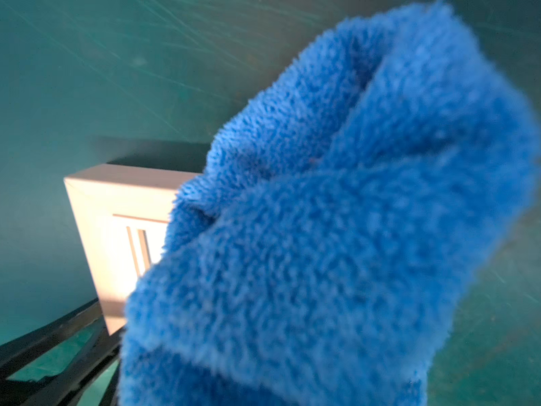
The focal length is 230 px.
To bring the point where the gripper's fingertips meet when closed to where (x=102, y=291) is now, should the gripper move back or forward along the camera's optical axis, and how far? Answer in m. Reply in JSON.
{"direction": "forward", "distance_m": 0.025}

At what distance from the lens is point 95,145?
0.116 metres

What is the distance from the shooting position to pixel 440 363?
0.119 meters

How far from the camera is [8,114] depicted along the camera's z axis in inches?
4.73

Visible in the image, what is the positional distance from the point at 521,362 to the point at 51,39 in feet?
0.864

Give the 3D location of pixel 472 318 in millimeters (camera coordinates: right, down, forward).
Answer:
(97, 52, 107)

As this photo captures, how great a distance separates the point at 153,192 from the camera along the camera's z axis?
0.093 metres

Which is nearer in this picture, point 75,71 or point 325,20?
point 325,20

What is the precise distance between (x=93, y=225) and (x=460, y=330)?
7.14 inches

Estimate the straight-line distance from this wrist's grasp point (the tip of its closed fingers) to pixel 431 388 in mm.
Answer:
103

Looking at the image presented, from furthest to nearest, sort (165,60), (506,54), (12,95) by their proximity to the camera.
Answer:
(12,95), (165,60), (506,54)

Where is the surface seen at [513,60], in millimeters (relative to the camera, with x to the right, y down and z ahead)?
(82, -45, 73)

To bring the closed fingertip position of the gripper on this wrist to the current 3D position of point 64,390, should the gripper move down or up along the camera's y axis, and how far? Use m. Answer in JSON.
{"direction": "down", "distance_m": 0.022}

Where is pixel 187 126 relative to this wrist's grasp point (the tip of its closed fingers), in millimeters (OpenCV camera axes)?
(-41, -82, 7)

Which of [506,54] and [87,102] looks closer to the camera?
[506,54]

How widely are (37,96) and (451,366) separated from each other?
0.247 metres

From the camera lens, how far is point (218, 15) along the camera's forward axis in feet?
0.282

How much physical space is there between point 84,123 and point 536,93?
18.7 centimetres

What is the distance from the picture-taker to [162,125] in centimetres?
10.5

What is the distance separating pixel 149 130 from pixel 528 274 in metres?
0.179

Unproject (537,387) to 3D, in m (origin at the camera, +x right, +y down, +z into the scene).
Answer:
(0.136, 0.088, 0.113)

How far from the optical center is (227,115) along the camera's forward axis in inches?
3.84

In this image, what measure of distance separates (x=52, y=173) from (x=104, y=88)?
5.7 centimetres

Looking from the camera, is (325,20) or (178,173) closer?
(325,20)

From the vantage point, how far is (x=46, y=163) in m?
0.125

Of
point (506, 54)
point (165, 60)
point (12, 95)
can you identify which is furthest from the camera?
point (12, 95)

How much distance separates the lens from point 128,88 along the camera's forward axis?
103mm
